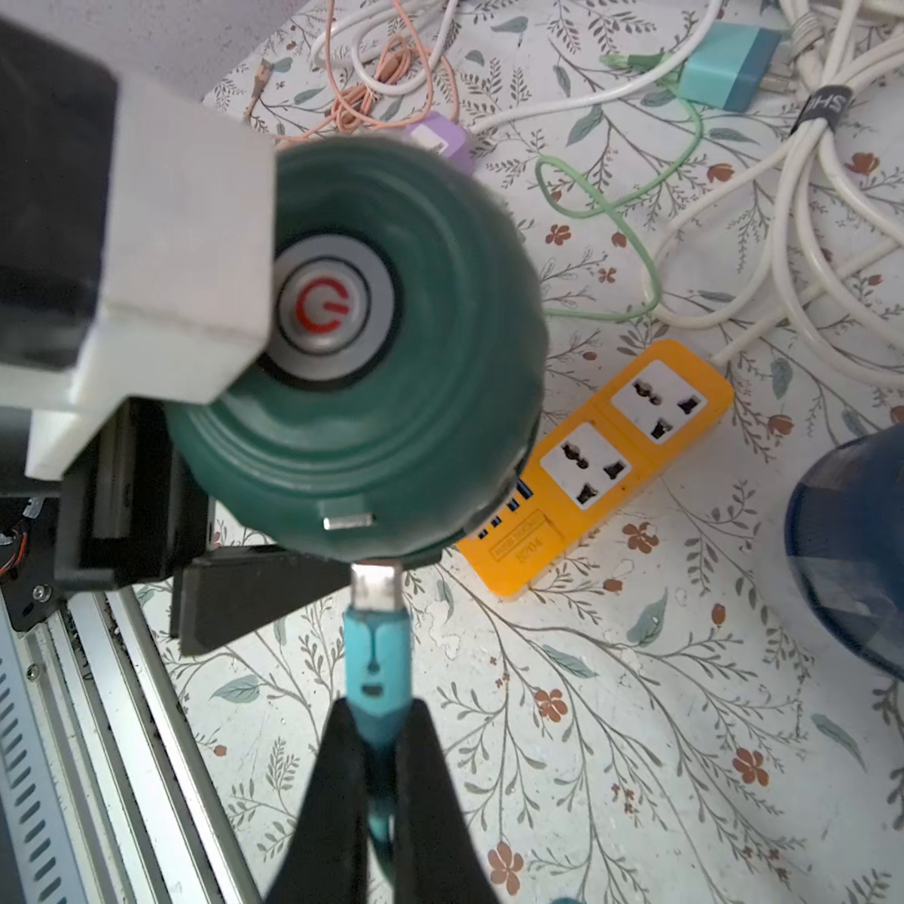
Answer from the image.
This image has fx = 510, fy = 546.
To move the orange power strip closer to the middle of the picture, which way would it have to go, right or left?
left
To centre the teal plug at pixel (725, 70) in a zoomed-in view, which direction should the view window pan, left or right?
right
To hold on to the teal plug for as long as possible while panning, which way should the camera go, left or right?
right
